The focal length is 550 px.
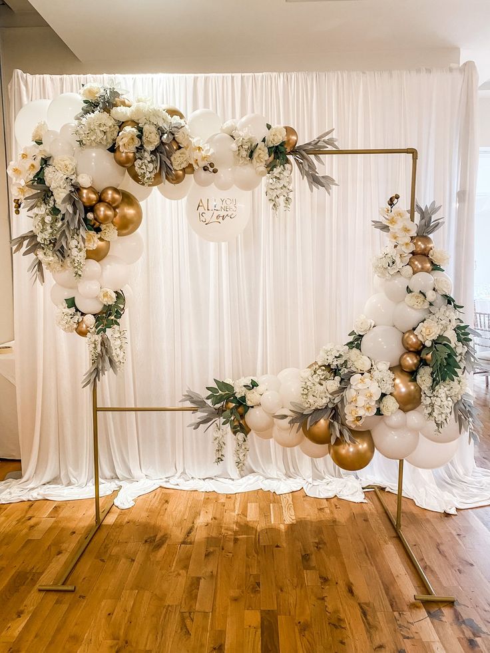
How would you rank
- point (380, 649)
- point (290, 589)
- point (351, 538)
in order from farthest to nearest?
point (351, 538) → point (290, 589) → point (380, 649)

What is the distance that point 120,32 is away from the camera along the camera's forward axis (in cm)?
330

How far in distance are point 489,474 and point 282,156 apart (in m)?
2.46

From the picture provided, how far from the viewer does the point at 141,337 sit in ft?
11.6

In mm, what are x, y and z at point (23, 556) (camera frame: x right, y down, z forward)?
(-1079, 1123, 2680)

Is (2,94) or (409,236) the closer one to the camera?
(409,236)

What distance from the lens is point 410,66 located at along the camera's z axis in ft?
11.7

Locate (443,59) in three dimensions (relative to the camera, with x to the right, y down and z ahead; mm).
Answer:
(1292, -1735, 3572)

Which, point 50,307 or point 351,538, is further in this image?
point 50,307

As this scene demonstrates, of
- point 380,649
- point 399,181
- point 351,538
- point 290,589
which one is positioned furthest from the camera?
point 399,181

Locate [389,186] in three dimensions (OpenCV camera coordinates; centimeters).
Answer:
(90, -87, 343)

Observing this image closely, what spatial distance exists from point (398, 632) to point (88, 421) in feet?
7.29

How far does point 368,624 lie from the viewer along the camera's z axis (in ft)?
7.05

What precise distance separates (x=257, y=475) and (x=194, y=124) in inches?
86.0

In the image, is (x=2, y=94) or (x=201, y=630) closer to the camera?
(x=201, y=630)

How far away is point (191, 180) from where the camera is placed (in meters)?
2.72

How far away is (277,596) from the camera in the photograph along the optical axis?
2.33 metres

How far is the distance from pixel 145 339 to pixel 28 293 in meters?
0.79

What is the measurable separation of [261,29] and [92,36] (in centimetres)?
102

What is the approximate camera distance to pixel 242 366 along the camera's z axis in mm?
3570

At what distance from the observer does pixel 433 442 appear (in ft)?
8.05

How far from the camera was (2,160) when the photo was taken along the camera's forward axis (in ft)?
12.4

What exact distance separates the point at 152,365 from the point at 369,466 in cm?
155
